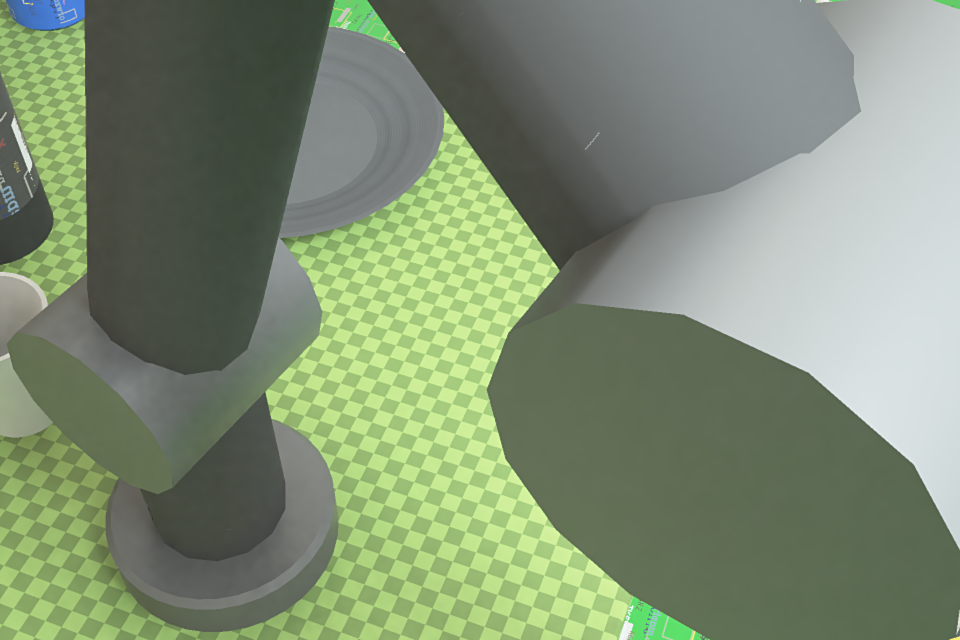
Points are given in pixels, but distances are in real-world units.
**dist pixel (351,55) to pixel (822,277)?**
32.3 inches

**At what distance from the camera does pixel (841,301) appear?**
7.9 inches

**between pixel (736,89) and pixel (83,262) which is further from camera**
pixel (83,262)

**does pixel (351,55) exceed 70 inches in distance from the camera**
no

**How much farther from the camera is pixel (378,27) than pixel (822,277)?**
88.6 inches

